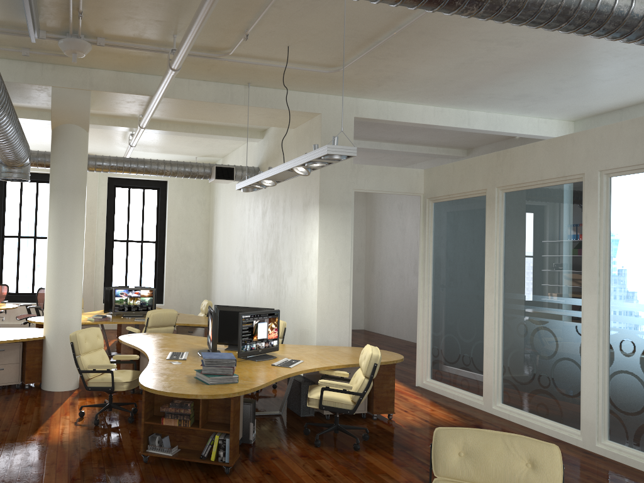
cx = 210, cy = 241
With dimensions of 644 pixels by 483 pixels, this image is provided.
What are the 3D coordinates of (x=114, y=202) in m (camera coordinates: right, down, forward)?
(-2.56, -1.04, 14.80)

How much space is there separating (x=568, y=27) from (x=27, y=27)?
5.28 metres

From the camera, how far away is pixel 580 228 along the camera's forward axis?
6.15 metres

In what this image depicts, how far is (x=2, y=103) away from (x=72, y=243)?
2411 millimetres

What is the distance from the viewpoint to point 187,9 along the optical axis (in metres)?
5.71

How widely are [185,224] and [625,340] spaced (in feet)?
34.8

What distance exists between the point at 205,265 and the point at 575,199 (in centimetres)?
983

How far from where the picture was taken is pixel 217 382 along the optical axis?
5.11m

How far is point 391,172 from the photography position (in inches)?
342

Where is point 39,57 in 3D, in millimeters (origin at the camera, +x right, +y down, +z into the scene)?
(-2221, -2395, 7260)

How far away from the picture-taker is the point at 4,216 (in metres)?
14.1

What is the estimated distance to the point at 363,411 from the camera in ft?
22.3

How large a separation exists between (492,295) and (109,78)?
589cm

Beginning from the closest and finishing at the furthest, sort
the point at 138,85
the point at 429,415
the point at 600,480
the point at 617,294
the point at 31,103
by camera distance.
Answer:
the point at 600,480 < the point at 617,294 < the point at 429,415 < the point at 138,85 < the point at 31,103

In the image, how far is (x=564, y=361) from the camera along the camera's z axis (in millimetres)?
6285

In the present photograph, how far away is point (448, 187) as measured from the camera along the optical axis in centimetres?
824

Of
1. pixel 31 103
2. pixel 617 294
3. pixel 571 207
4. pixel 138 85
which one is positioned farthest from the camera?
pixel 31 103

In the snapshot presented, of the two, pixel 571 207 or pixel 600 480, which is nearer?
pixel 600 480

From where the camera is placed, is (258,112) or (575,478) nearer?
(575,478)

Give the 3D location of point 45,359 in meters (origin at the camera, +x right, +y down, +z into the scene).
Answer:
(-2.29, 1.64, 7.75)

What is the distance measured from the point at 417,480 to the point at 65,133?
6.02m

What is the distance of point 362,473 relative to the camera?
5.03 meters

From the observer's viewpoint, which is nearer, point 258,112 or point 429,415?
point 429,415
